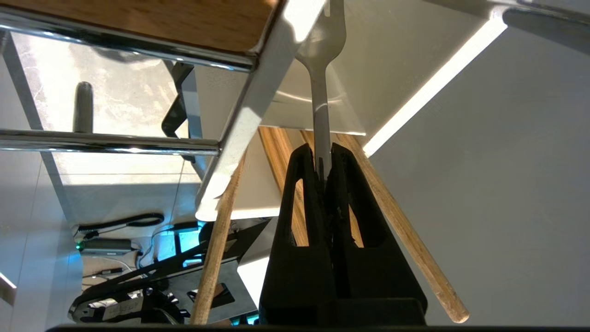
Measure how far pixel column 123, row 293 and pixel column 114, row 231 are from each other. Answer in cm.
My estimate is 108.8 cm.

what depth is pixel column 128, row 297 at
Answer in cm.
39.5 cm, roughly.

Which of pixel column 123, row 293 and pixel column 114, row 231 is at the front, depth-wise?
Pixel column 123, row 293 is in front.

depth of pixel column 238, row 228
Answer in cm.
I'd estimate 42.8 cm.

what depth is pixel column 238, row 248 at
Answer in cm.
40.1 cm from the camera.

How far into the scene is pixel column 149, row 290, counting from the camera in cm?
It's 39.5 cm away.

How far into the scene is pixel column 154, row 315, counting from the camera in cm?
Roughly 39.7 cm.

